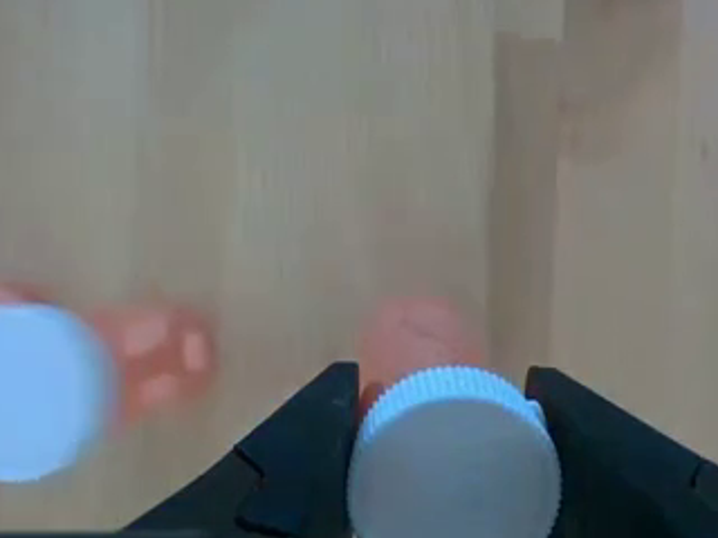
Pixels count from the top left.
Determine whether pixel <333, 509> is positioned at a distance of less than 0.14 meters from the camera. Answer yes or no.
Yes.
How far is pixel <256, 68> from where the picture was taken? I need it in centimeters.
17.4 centimeters or so.
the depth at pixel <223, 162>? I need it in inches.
I'd say 6.8 inches.
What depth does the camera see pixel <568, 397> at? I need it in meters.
Approximately 0.092 meters.
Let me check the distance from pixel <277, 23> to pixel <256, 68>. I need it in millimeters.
12 millimeters or so.
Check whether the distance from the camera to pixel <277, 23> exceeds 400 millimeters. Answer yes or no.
No.
